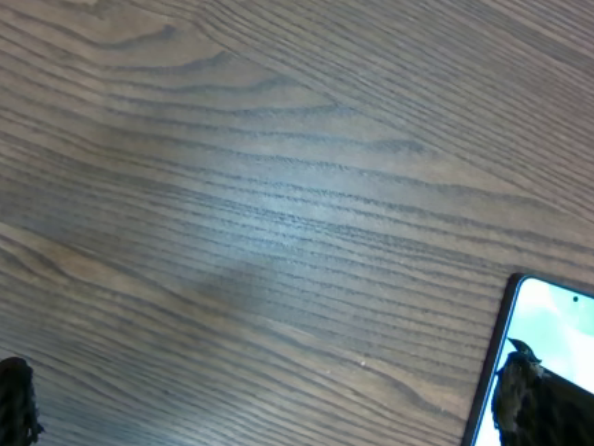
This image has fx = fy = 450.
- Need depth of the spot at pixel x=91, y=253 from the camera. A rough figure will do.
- 208 millimeters
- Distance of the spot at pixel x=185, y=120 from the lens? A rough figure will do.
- 222 millimeters
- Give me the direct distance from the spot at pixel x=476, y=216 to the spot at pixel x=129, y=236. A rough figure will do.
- 191 millimeters
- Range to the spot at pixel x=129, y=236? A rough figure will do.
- 213 millimeters
